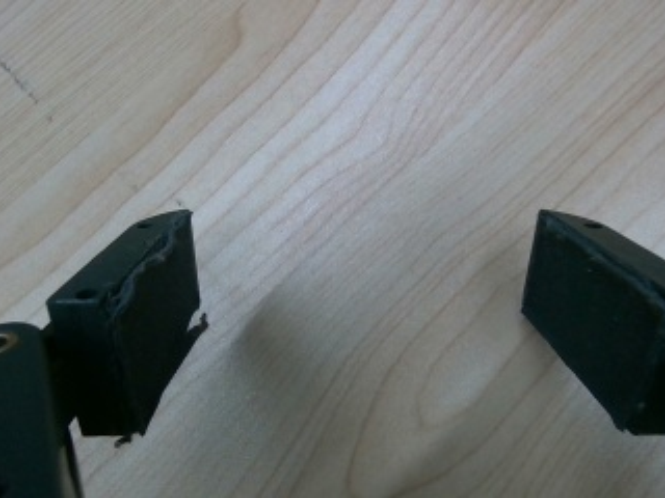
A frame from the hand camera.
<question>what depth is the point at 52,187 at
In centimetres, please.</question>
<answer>13.7 centimetres from the camera.</answer>
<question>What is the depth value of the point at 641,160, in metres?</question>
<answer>It's roughly 0.111 metres from the lens.</answer>
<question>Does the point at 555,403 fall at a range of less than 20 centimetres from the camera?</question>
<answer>yes</answer>
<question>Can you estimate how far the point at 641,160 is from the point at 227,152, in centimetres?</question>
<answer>The distance is about 10.9 centimetres.</answer>
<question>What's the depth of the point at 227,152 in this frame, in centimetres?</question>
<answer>The camera is 13.1 centimetres from the point at 227,152.</answer>
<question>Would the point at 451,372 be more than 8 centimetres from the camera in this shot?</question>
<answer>yes</answer>
